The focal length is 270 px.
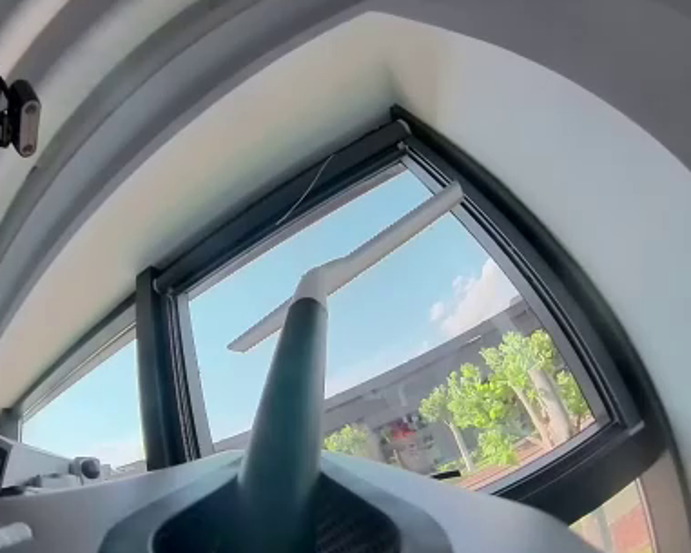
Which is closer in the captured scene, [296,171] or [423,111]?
[423,111]

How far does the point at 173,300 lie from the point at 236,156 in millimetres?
425

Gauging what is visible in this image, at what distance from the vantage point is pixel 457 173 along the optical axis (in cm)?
57.3

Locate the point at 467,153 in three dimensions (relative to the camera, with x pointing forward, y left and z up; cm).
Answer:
(55.7, -25.5, 25.6)

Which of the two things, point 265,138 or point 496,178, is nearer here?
point 496,178

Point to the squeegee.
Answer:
(289, 387)

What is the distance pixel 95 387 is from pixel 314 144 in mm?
1317

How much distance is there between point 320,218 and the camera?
80.9 cm

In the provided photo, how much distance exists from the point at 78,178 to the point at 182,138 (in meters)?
0.362

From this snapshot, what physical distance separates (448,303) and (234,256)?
53.4cm

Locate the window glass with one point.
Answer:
[383, 343]

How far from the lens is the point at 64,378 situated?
0.801 m

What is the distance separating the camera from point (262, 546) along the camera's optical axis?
5.5 cm

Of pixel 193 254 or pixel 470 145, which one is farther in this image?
pixel 193 254

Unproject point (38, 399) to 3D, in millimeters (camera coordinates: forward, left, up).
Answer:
(784, 1568, -594)

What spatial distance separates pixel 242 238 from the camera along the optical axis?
0.670m

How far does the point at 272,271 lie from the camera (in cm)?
79.7

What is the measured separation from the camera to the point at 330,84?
23.18 inches

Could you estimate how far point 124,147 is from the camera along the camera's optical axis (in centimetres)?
53.7
